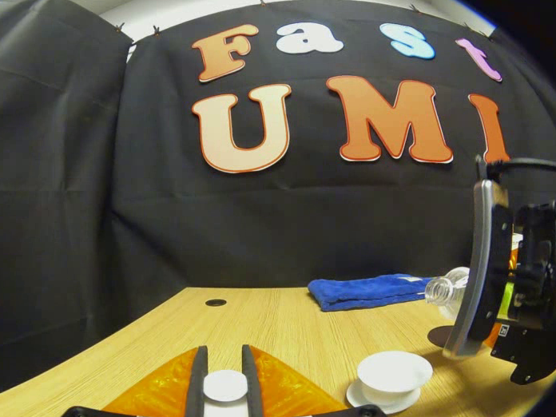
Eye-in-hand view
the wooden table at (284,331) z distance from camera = 0.45 m.
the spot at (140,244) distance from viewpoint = 0.75 m.
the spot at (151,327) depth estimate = 0.43 m.
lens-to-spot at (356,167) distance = 0.70 m.
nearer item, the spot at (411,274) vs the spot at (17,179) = The spot at (17,179).
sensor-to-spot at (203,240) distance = 0.75 m.
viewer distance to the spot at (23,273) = 0.34 m.
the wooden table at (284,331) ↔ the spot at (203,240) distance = 0.43 m.
